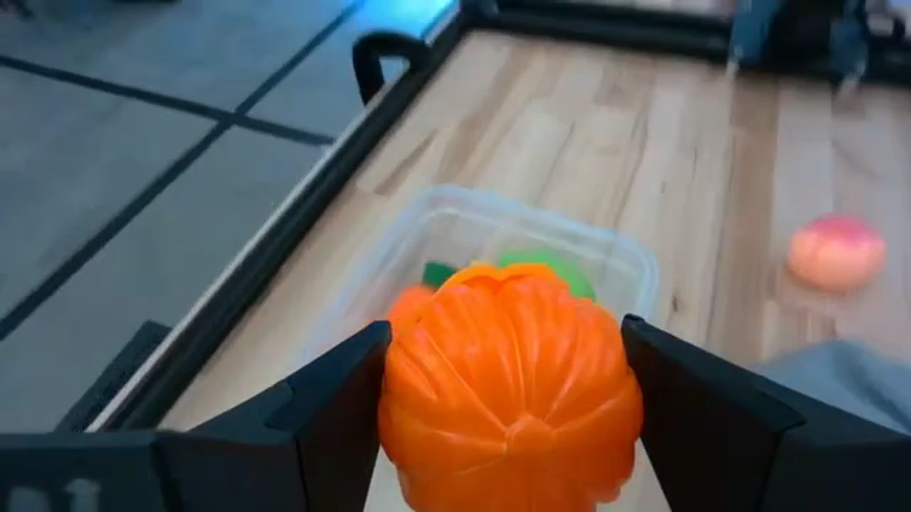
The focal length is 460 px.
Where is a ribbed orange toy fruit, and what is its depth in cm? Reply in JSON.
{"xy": [510, 403], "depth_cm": 7.4}
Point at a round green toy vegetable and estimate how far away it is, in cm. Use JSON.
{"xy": [545, 253], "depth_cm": 30.3}
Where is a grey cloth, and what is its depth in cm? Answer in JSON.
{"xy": [836, 371], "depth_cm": 26.0}
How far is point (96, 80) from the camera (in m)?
2.314
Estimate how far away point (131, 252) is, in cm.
158.0
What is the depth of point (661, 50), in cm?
51.6
